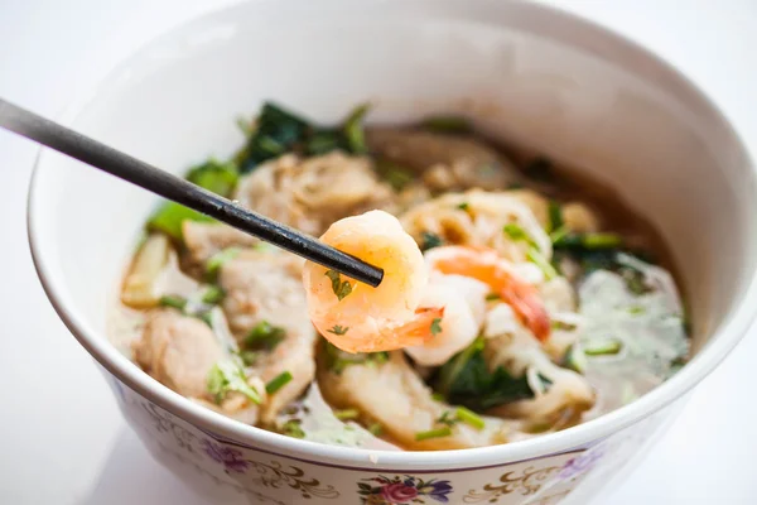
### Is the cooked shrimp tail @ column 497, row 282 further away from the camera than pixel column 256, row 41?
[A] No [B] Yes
A

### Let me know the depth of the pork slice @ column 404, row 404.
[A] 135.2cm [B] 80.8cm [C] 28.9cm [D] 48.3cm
C

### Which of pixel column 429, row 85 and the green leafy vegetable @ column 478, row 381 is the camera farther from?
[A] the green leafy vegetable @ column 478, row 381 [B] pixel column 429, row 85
B

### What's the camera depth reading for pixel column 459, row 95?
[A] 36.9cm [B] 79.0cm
A

